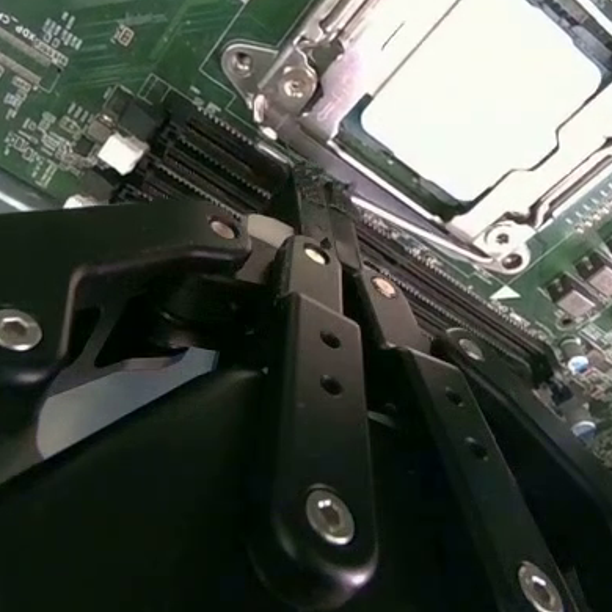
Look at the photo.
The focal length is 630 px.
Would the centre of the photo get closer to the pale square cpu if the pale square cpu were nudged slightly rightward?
no
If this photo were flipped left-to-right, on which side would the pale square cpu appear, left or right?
left
